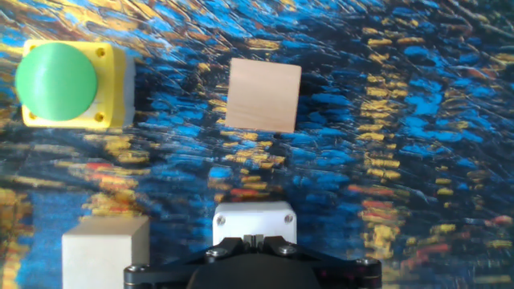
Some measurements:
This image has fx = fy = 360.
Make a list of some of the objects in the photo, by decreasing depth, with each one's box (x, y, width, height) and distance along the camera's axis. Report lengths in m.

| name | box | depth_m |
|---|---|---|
| wooden block | [62, 217, 87, 72] | 0.311 |
| wooden block | [226, 59, 75, 73] | 0.309 |
| green push button | [15, 43, 82, 78] | 0.275 |

